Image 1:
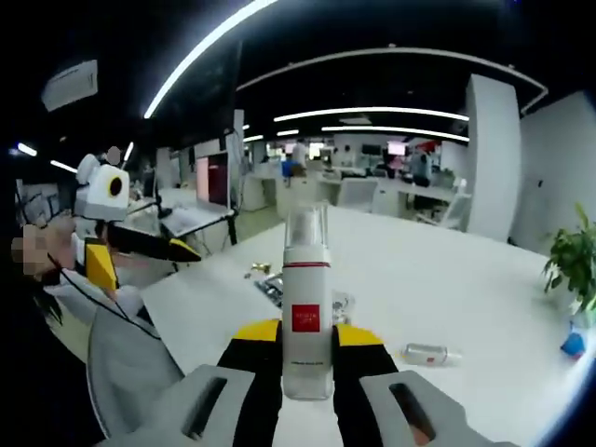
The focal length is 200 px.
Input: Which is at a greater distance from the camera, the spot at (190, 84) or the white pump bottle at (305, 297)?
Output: spot at (190, 84)
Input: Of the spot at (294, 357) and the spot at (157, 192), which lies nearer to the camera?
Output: spot at (294, 357)
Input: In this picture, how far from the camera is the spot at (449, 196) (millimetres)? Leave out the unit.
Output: 2108
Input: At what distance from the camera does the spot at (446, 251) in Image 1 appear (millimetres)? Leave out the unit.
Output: 673
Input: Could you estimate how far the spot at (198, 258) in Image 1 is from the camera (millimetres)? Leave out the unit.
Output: 228
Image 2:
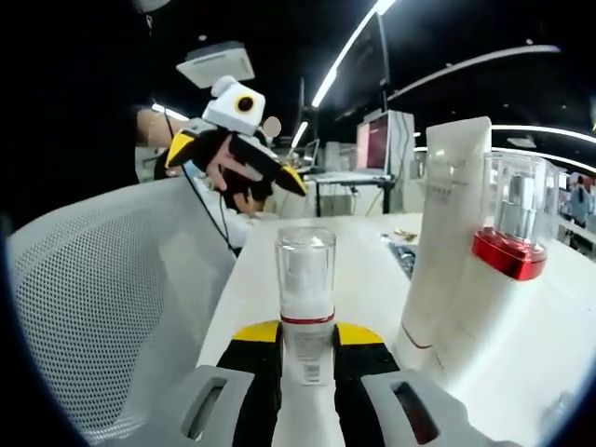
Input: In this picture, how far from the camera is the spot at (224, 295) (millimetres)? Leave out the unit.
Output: 239
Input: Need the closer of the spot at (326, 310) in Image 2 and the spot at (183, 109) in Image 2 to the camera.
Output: spot at (326, 310) in Image 2
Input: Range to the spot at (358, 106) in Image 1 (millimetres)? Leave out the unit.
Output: 4262
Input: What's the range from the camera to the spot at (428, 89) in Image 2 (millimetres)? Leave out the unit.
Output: 2645
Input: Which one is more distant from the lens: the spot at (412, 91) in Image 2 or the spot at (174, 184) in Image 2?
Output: spot at (412, 91) in Image 2
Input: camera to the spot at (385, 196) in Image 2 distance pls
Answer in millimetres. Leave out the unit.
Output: 818
